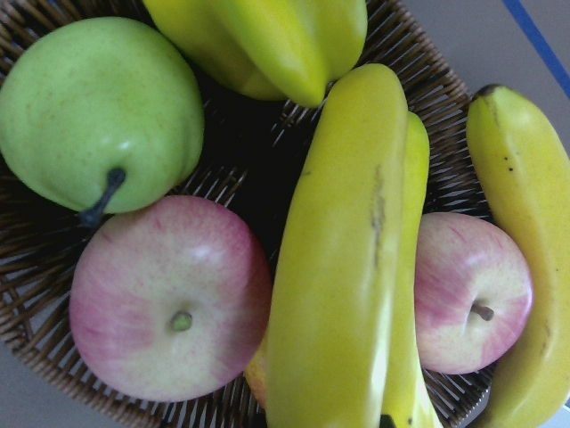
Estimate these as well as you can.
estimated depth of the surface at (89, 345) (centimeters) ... 14.4
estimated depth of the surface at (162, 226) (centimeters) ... 14.7
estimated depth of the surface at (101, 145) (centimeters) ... 11.8
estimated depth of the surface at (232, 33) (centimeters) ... 13.6
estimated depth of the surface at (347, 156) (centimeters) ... 13.4
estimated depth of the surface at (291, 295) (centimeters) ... 12.7
